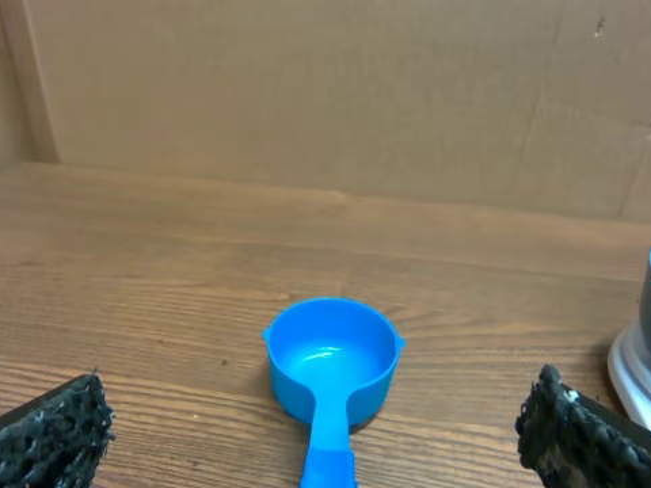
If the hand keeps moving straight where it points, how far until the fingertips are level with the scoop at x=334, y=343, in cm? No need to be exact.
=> 20 cm
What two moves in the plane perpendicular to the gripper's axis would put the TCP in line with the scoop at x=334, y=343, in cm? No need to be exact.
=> 1 cm right and 14 cm down
